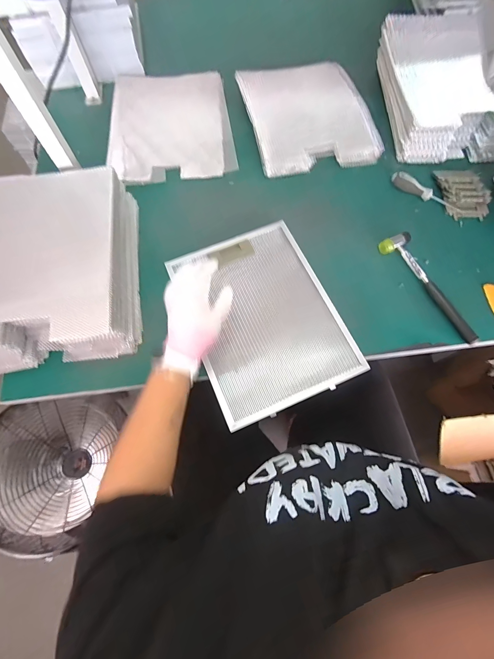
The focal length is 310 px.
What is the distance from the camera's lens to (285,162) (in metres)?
0.664

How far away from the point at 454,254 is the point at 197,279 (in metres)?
0.513

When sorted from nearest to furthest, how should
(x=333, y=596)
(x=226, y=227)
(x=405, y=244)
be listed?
(x=333, y=596), (x=405, y=244), (x=226, y=227)

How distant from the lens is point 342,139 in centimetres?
68.2

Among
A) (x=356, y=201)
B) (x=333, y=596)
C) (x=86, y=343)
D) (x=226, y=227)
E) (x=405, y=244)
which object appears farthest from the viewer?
(x=226, y=227)

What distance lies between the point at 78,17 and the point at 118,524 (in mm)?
993

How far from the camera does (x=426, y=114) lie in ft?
2.311

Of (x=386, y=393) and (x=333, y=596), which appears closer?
(x=333, y=596)

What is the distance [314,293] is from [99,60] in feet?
2.561

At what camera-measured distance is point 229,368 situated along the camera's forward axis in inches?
20.82

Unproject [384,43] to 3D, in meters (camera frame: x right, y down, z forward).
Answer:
(0.317, -0.657, 0.711)

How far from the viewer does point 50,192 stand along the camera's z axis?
1.922 ft

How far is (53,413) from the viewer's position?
870 mm

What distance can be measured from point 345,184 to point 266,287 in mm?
311

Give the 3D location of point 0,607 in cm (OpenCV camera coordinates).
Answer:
(-105.9, 119.4, 132.6)

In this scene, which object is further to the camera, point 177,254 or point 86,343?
point 177,254

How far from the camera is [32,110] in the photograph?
489 millimetres

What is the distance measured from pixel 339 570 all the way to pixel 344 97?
885mm

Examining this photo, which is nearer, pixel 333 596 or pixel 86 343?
pixel 333 596

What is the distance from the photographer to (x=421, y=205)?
654mm

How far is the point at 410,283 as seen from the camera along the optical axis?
23.21 inches

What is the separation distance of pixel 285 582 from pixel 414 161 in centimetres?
79.9

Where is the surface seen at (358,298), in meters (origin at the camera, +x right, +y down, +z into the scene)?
(0.243, -0.067, 0.669)
